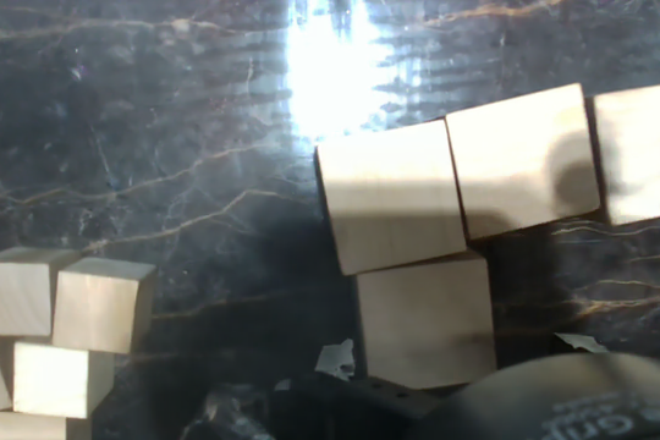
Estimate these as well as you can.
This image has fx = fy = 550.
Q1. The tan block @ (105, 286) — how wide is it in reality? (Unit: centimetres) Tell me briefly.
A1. The width across the tan block @ (105, 286) works out to 3.7 centimeters.

